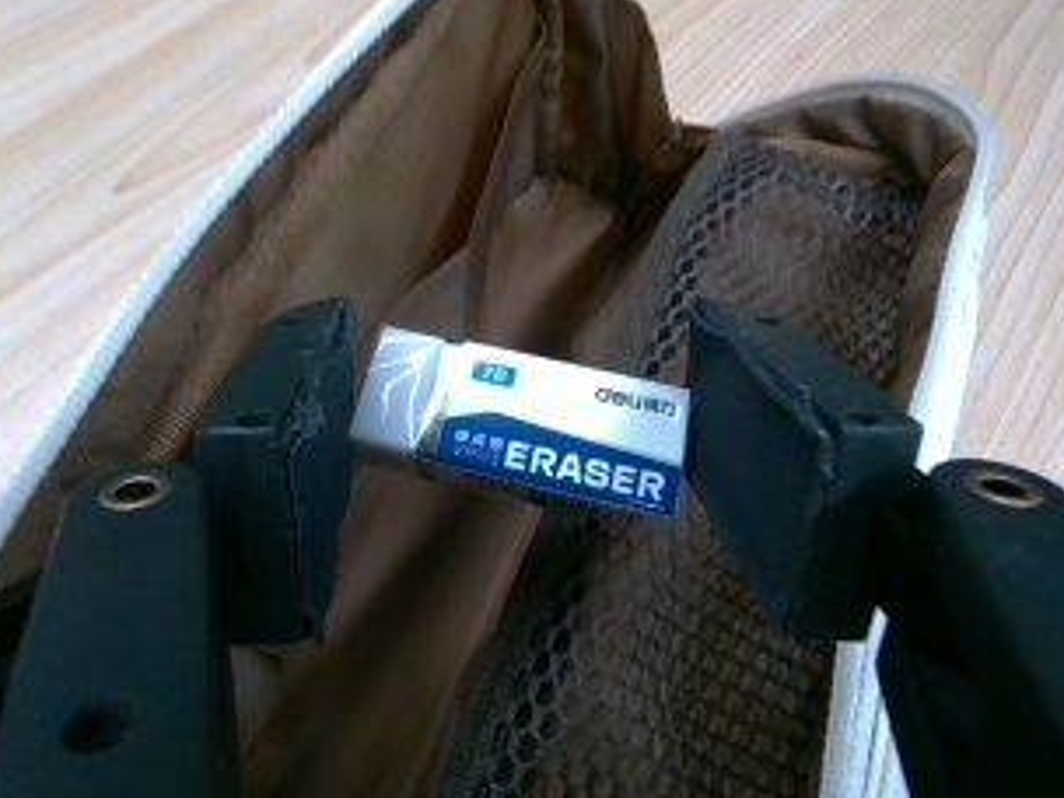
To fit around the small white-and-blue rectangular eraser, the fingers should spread 18mm.
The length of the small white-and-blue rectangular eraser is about 41mm.
